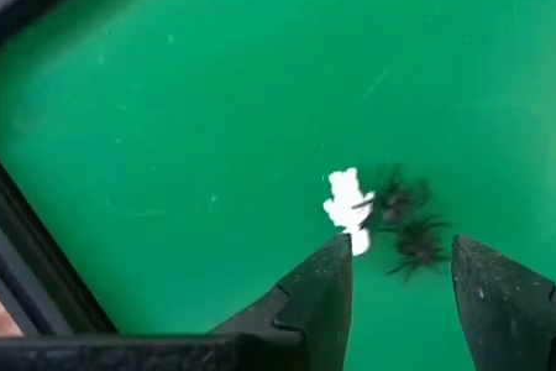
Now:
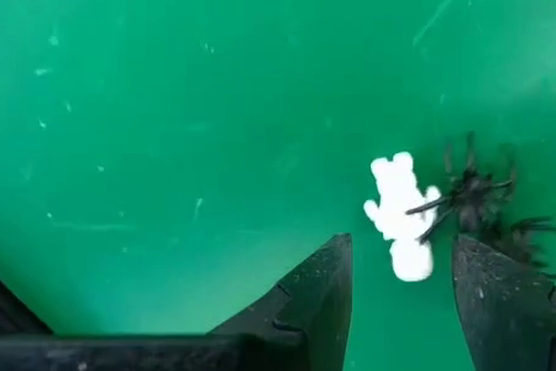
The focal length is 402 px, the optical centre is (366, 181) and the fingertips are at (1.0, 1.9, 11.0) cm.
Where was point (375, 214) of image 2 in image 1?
[328, 207]
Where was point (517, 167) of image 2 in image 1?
[428, 184]
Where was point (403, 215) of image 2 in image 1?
[350, 209]
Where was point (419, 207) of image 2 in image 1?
[360, 203]
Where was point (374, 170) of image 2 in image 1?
[331, 178]
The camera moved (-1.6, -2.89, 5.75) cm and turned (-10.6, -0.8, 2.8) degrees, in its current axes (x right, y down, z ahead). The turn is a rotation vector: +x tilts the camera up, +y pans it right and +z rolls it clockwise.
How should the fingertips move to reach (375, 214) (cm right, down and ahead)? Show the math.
Same point in image 1: (328, 207)
Lens distortion: small
Corrected for the turn = (328, 207) rotated by (10.6, 0.8, -2.8) degrees = (333, 134)
Shift in y = 134 - 214 = -80 px
Pixels from centre = 134 - 181 = -47 px
Depth = (focal length * move down - pixels from centre * move ahead) / shift = (402 * (-2.89) - (-47) * 5.75) / (-80) = (-1161.78 - (-270.25)) / (-80) = -891.53 / (-80) = 11.1 cm
Right of the camera = (x - centre x) * depth / focal length = (375 - 366) * 11.1 / 402 = 0.2 cm
Down from the camera = (y - centre y) * depth / focal length = (214 - 181) * 11.1 / 402 = 0.9 cm
Offset = (right, down, depth) - fingertips = (0.2, 0.9, 11.1) - (1.0, 1.9, 11.0) = (-0.8, -1.0, 0.1) cm
Between the fingers? yes
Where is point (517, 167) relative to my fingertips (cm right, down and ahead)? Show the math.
Same point in image 1: (428, 184)
Lens distortion: small
Corrected for the turn = (428, 184) rotated by (10.6, 0.8, -2.8) degrees = (433, 106)
Shift in x = 433 - 517 = -84 px
Pixels from centre = 433 - 366 = 67 px
Depth = (focal length * move right - pixels from centre * move ahead) / shift = (402 * (-1.6) - 67 * 5.75) / (-84) = (-643.2 - 385.25) / (-84) = -1028.45 / (-84) = 12.2 cm
Right of the camera = (x - centre x) * depth / focal length = (517 - 366) * 12.2 / 402 = 4.6 cm
Down from the camera = (y - centre y) * depth / focal length = (167 - 181) * 12.2 / 402 = -0.4 cm
Offset = (right, down, depth) - fingertips = (4.6, -0.4, 12.2) - (1.0, 1.9, 11.0) = (3.6, -2.3, 1.2) cm
Between the fingers? no
